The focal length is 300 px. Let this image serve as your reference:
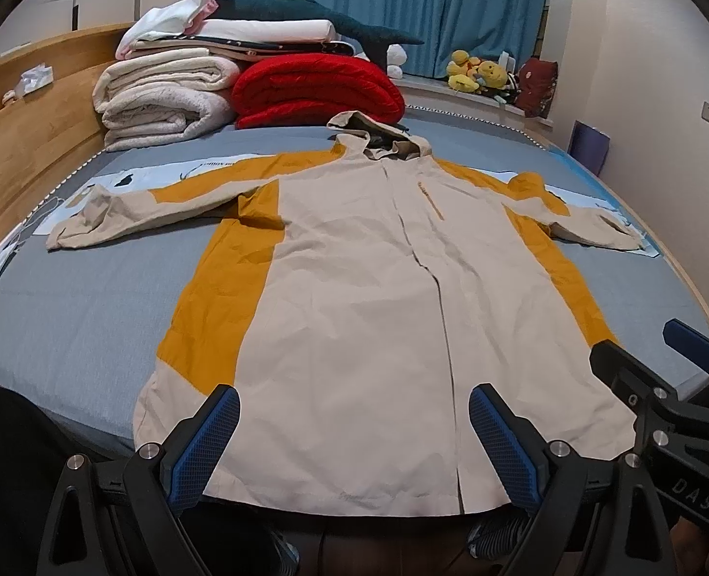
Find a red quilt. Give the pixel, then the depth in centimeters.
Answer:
(318, 89), 78.0 centimeters

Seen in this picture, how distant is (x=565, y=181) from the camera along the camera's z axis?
0.82 meters

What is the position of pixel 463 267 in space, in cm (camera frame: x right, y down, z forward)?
(14.7, -2.9, 38.7)

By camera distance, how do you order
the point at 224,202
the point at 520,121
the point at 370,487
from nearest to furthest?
the point at 370,487
the point at 224,202
the point at 520,121

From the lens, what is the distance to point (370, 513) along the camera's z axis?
0.19 m

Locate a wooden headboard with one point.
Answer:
(21, 157)

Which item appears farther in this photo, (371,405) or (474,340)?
(474,340)

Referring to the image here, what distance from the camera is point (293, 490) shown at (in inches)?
7.62

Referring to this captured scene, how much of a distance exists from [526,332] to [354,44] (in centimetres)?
121.1

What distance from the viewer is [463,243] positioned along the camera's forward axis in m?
0.43

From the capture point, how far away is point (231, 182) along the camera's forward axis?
1.659 ft

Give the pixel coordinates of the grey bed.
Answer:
(74,323)

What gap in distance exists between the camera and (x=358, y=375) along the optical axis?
262mm

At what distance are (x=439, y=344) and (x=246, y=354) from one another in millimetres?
192

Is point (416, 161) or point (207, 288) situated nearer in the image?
point (207, 288)

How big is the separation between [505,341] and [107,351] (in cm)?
46.5

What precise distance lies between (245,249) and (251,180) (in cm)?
18.6

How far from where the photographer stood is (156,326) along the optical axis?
29.8cm

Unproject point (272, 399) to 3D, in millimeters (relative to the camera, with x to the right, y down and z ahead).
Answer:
(-71, 96, 240)

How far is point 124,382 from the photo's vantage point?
0.24 meters
